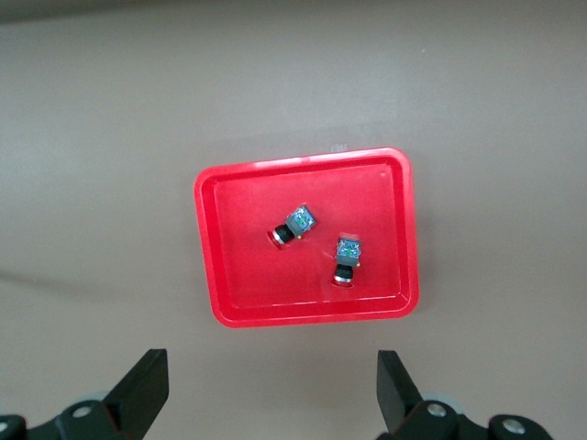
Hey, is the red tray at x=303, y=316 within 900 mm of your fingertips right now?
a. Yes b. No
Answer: a
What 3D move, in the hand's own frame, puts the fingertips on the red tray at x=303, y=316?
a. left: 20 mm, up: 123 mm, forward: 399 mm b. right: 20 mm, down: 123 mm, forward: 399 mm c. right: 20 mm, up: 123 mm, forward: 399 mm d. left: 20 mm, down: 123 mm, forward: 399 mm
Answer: b
